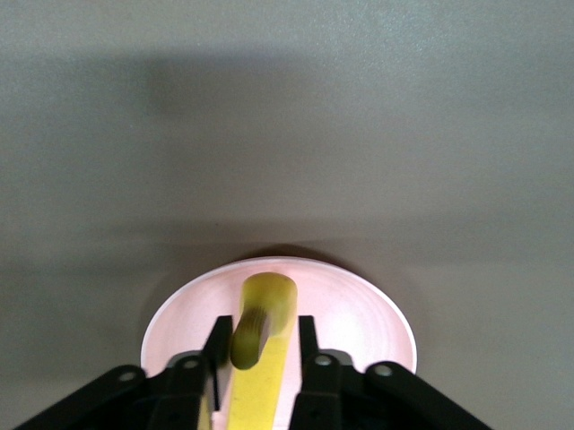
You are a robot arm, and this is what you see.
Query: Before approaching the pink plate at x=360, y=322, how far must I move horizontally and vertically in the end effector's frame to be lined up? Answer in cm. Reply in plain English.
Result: The gripper should go 6.3 cm to the right and 2.6 cm down.
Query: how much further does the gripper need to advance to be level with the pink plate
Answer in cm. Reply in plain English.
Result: Roughly 8.1 cm.
